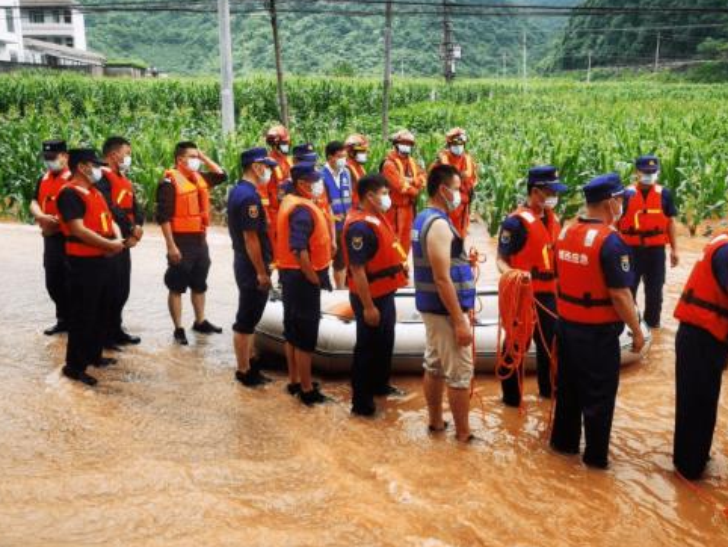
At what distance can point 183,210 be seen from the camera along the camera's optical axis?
6746 millimetres

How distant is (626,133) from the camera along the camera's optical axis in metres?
16.5

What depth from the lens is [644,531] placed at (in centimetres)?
415

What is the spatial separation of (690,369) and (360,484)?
216cm

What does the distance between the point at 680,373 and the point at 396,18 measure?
66083mm

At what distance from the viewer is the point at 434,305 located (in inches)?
189

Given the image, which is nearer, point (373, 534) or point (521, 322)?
point (373, 534)

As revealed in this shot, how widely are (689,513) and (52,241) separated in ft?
18.8

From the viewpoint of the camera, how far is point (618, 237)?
4.35 metres

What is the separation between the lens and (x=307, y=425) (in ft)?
17.9

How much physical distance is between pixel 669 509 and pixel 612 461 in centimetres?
62

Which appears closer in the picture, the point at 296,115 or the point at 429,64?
the point at 296,115

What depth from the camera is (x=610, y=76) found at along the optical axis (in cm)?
6406

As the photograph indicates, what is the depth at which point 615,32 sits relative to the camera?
221 ft

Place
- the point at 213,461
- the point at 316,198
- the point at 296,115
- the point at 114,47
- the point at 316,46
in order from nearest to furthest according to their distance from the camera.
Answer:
the point at 213,461 → the point at 316,198 → the point at 296,115 → the point at 316,46 → the point at 114,47

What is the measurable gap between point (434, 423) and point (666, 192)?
11.1ft

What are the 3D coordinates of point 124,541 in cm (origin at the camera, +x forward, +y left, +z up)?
(383, 125, -139)

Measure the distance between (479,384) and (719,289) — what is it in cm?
255

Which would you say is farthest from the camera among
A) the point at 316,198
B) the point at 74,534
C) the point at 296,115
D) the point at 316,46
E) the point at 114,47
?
the point at 114,47

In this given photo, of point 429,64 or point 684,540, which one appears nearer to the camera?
point 684,540

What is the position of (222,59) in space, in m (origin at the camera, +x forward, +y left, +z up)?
(15.24, 2.97, 4.51)

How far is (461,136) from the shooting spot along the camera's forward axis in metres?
8.79

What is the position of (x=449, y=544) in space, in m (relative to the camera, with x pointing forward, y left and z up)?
(3.90, -0.46, -1.44)
